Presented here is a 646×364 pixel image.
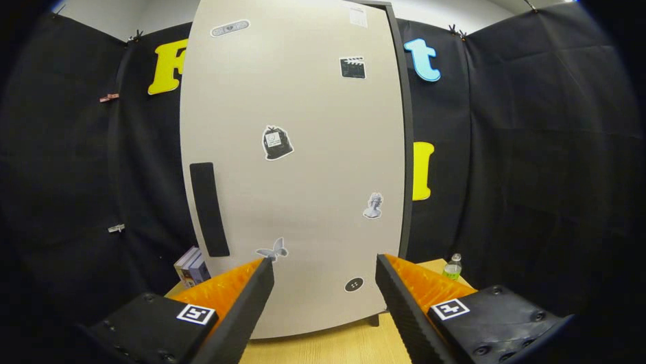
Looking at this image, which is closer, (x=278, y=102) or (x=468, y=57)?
(x=278, y=102)

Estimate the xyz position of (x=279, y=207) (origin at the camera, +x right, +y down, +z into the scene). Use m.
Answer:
(-0.062, 0.043, 0.316)

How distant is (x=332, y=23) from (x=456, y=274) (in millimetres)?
866

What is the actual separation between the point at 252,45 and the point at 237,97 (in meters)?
0.10

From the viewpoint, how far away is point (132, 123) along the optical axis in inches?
27.40

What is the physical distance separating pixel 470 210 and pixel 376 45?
45.34 inches

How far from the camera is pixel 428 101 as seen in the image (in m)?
0.96

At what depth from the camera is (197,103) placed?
247 mm

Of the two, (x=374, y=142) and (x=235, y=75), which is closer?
(x=235, y=75)

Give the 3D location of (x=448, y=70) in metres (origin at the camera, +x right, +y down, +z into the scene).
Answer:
(0.690, -0.677, 0.937)

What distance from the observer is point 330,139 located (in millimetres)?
325

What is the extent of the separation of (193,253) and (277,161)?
54.5 cm

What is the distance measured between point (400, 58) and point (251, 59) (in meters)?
0.27

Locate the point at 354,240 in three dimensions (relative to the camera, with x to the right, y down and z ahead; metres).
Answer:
(0.054, 0.116, 0.373)

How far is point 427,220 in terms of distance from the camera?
1107 millimetres

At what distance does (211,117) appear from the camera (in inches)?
10.17

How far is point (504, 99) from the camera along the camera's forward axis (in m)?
0.77

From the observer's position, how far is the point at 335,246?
1.186 feet

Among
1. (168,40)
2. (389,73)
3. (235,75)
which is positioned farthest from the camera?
(168,40)

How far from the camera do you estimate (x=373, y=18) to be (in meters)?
0.31

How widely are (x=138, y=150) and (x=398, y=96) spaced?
3.336 feet

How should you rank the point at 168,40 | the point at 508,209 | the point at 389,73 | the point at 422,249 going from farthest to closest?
1. the point at 422,249
2. the point at 508,209
3. the point at 168,40
4. the point at 389,73

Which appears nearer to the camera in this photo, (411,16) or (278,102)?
(278,102)
